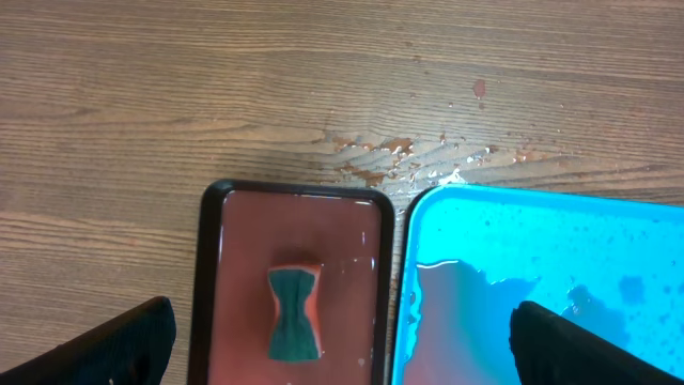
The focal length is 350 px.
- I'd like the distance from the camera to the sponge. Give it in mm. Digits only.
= 339
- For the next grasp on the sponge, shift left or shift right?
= left
